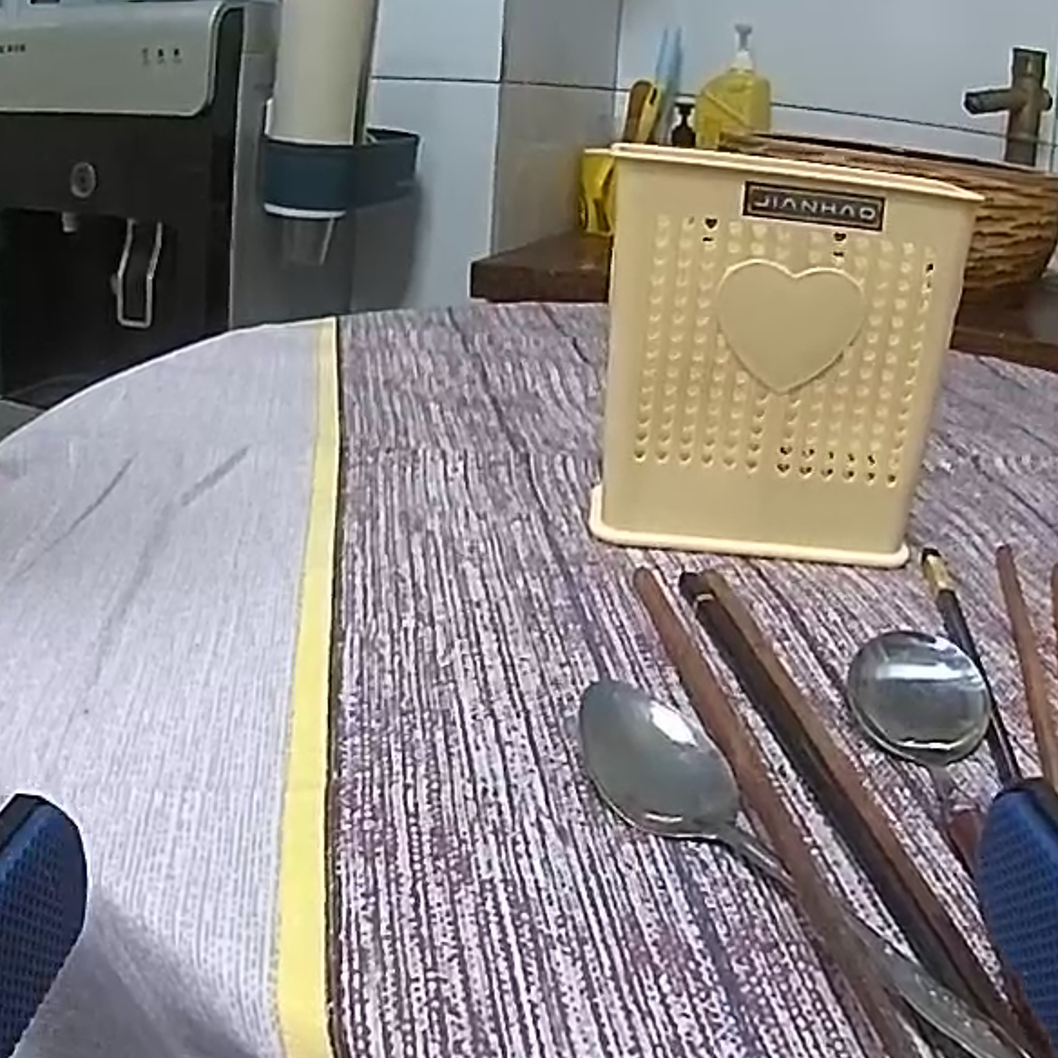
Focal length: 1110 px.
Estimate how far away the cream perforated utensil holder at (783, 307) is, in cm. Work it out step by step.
Real size ≈ 12.9 cm
Edges: (609, 344), (941, 369)
Apparent size = √((941 − 609)² + (369 − 344)²) = 333 px
Depth = focal length × real size / apparent size = 1110 × 12.9 / 333 = 43.0 cm
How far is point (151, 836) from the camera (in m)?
0.249
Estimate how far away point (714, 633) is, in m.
0.365
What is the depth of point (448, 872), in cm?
24.9
